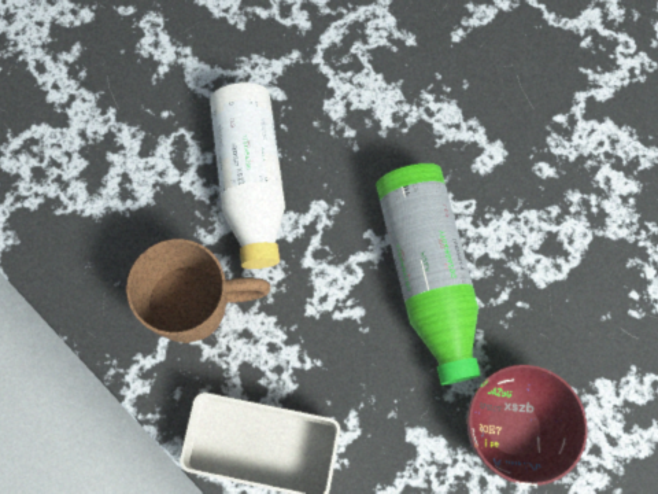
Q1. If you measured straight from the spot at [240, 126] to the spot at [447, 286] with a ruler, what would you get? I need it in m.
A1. 0.204

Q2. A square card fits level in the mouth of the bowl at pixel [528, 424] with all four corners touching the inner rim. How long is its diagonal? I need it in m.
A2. 0.081

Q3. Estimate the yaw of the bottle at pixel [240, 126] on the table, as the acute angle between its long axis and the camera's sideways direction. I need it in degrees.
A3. 82

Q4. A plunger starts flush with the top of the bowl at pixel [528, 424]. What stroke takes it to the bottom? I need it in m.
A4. 0.041

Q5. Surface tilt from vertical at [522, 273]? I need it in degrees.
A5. 90

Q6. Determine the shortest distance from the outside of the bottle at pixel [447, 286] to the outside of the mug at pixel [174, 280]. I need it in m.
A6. 0.099

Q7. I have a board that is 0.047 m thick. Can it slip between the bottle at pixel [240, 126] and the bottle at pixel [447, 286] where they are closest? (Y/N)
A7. Y

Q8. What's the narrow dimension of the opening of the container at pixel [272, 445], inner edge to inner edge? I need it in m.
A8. 0.053

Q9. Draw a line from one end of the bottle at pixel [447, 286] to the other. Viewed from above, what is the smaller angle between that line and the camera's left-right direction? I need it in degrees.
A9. 78

